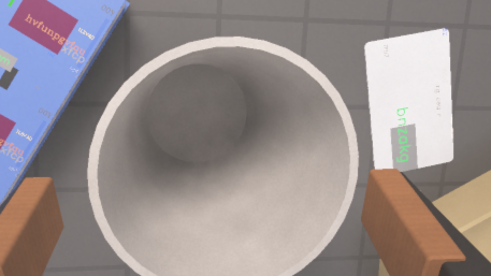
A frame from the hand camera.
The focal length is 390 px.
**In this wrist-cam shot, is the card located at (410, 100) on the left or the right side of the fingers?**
right

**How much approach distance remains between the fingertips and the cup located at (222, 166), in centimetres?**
9.2 centimetres

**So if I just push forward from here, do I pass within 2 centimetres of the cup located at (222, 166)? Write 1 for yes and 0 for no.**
0

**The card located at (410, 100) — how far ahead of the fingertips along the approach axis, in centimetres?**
13.0 centimetres

